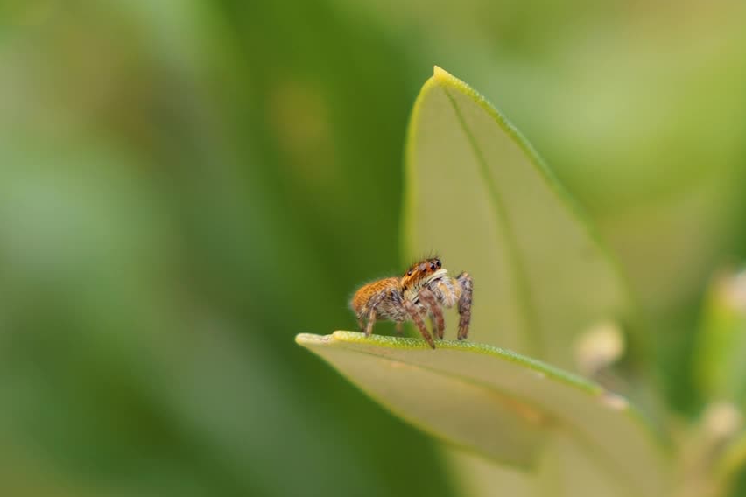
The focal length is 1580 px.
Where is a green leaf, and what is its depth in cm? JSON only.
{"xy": [499, 402], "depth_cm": 8.4}
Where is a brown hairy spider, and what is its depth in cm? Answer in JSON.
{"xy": [417, 299], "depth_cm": 8.4}
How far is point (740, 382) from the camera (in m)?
0.095
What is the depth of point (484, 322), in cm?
9.0
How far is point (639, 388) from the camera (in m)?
0.097
